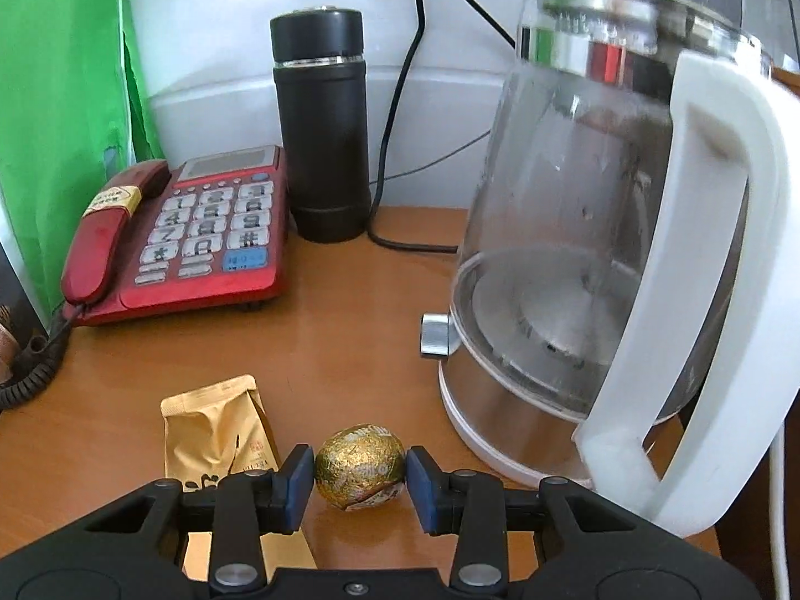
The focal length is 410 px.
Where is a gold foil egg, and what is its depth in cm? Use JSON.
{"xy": [360, 467], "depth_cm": 12.5}
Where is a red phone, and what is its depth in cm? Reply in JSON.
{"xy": [180, 239], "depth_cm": 28.5}
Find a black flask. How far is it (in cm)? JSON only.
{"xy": [321, 128], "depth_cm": 28.9}
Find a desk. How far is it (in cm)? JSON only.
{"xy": [368, 311], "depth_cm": 27.9}
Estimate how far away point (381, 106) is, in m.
0.361
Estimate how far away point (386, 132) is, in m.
0.375
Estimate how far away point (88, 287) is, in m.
0.244
